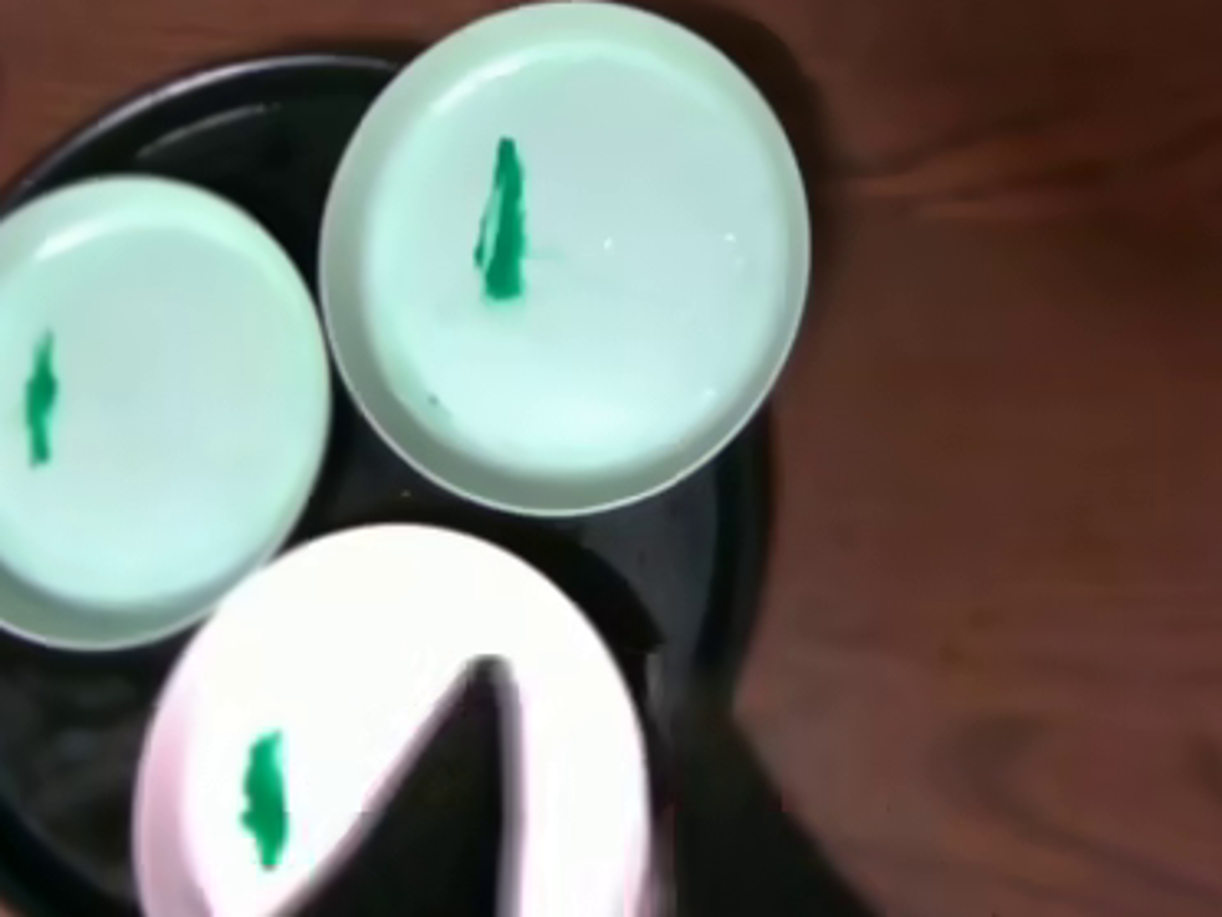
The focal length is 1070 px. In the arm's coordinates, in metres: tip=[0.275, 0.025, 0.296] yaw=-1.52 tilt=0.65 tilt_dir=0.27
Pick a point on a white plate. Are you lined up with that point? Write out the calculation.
White plate: pixel (343, 747)
Going straight down, the gripper lands at: (696, 613)
Error right in the image ≈ -0.130 m
Error up in the image ≈ -0.050 m
Image right, in the arm's axes = (cos(yaw), sin(yaw)) = (cos(-1.52), sin(-1.52)) = (0.051, -0.999)
Image up, in the arm's axes = (-sin(yaw), cos(yaw)) = (0.999, 0.051)
Move = error right × image right + error up × image up = -0.130 × (0.051, -0.999) + (-0.050) × (0.999, 0.051) = (-0.057, 0.127) m
Goal = tip + move = (0.275, 0.025) + (-0.057, 0.127) = (0.218, 0.152) m
Length of the move = √((-0.057)² + 0.127²) = 0.139 m
Lined up (within 0.02 m)? 0.139 ≥ 0.02, so no
